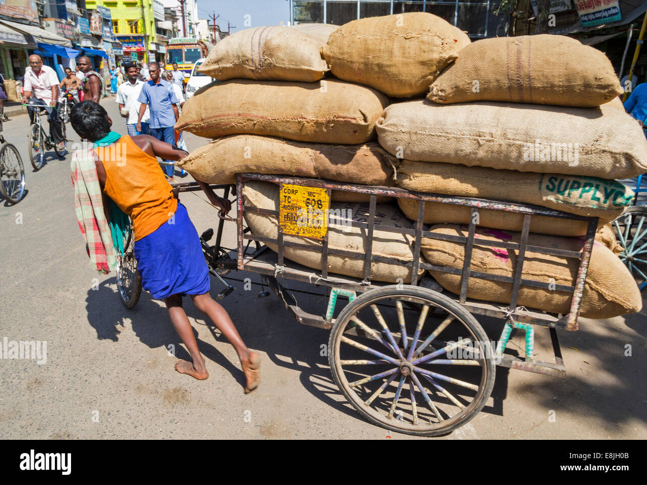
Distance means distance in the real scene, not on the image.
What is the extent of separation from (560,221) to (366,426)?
155 cm

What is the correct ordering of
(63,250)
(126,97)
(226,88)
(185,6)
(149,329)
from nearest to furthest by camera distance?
1. (226,88)
2. (149,329)
3. (63,250)
4. (126,97)
5. (185,6)

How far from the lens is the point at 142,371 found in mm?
2951

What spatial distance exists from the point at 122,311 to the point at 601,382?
3.67m

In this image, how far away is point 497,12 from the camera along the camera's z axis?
13.1 meters

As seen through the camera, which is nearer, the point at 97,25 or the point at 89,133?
the point at 89,133

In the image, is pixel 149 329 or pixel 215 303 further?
pixel 149 329

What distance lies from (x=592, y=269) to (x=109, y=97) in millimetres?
27543

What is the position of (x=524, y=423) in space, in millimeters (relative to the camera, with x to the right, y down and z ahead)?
(1185, 1067, 2533)

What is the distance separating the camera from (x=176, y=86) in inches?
282

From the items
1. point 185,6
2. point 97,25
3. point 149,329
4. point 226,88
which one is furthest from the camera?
point 185,6

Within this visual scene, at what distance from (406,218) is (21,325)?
306 cm

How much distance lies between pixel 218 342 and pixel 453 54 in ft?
8.32

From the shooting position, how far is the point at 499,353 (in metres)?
2.21

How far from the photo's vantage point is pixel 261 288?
13.5 ft

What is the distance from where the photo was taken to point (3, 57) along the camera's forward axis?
1953 centimetres

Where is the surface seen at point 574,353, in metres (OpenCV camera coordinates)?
(1.87, 0.83, 3.20)

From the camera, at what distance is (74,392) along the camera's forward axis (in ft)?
8.92

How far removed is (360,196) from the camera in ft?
8.19

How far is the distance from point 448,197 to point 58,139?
8.54 metres

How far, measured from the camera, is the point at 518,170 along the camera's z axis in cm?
207

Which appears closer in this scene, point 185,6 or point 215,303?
point 215,303

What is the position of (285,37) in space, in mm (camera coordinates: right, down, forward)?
(-210, -1130, 2373)
